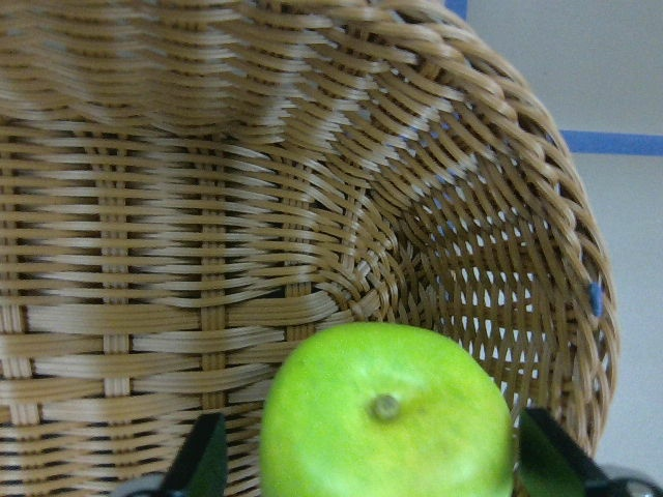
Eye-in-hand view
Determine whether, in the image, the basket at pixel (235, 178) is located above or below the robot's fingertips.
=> In the image, the basket at pixel (235, 178) is above the robot's fingertips.
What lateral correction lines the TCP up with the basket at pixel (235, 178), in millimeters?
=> Roughly 49 mm left for the basket at pixel (235, 178).
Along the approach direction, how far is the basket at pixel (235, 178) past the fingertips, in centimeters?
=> Around 3.1 cm forward.
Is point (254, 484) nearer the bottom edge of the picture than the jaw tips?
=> Yes.
